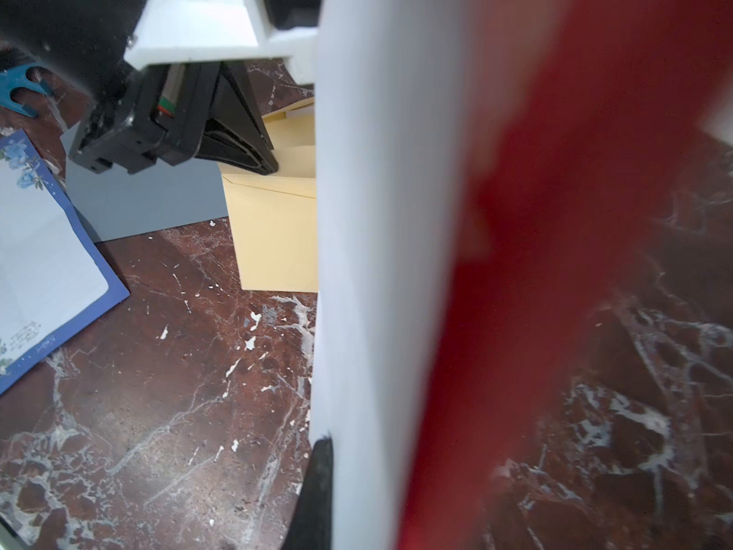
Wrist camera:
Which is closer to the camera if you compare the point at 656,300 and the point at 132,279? The point at 132,279
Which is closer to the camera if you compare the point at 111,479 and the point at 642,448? The point at 111,479
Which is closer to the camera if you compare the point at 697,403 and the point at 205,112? The point at 205,112
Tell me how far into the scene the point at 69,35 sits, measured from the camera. 10.5 centimeters
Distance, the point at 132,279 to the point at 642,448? 49.7 centimeters
